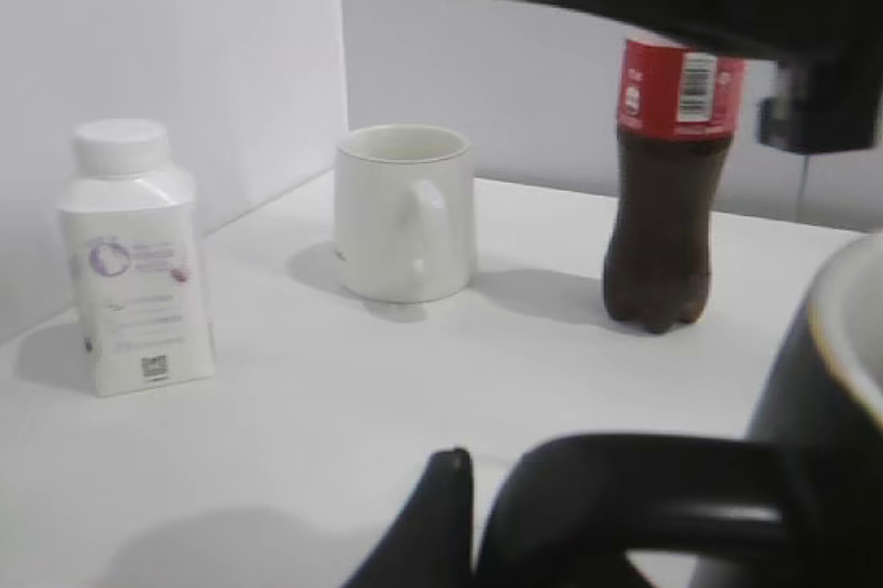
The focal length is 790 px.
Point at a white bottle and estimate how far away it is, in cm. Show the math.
Position in the image: (130, 260)
Opposite edges: (113, 120), (157, 387)
Span in the image = sqrt((157 - 113)^2 + (387 - 120)^2) = 271 px
Actual span: about 12.8 cm
Depth = focal length * actual span / span in the image = 790 * 12.8 / 271 = 37.3 cm
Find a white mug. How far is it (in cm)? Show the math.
Position in the image: (406, 212)
Opposite edges: (334, 213), (473, 213)
Span in the image = 473 - 334 = 139 px
Actual span: about 8.5 cm
Depth = focal length * actual span / span in the image = 790 * 8.5 / 139 = 48.3 cm
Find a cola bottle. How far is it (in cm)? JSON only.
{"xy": [667, 197], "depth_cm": 42.6}
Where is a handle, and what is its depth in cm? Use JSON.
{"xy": [651, 476], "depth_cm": 7.6}
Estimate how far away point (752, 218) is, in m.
0.630
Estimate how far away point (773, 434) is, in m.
0.085
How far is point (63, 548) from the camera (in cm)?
29.4
